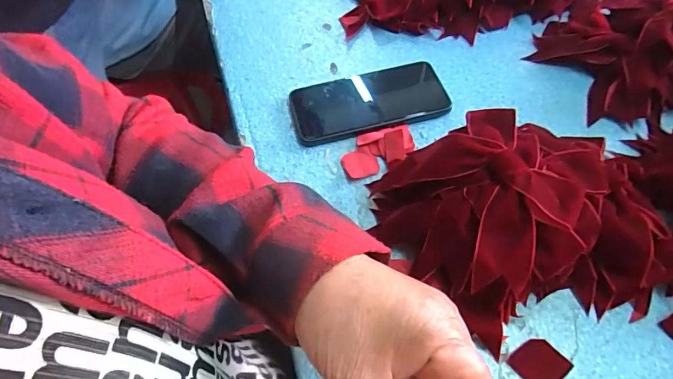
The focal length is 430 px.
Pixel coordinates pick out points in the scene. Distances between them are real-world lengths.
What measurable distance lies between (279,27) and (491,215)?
1.210ft

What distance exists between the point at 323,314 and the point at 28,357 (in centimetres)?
11.2

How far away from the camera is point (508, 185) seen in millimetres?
313

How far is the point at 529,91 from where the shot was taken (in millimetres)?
469

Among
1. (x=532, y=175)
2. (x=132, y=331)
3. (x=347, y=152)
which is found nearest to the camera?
(x=132, y=331)

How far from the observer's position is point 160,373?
0.616 feet

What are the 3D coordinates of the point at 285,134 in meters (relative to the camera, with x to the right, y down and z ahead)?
(-0.053, -0.059, 0.452)

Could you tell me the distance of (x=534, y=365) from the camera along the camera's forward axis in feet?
1.047

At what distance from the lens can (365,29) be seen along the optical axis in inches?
20.92

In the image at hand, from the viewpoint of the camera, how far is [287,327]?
0.219 m

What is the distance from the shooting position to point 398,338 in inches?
7.59

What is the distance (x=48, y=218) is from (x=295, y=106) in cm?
33.9

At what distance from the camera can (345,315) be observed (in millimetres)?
197

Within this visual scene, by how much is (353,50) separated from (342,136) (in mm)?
137

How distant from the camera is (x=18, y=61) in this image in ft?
0.677

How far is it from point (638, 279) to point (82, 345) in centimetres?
36.5

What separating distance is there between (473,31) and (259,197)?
0.405m

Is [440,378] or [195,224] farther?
[195,224]

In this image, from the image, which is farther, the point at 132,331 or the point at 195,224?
the point at 195,224

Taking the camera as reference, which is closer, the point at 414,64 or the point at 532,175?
the point at 532,175

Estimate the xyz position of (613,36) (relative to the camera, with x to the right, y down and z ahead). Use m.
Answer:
(0.294, -0.162, 0.454)

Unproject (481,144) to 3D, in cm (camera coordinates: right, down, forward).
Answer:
(11.0, -3.4, 32.6)

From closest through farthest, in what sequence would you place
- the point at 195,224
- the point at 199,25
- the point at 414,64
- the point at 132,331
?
the point at 132,331, the point at 195,224, the point at 414,64, the point at 199,25
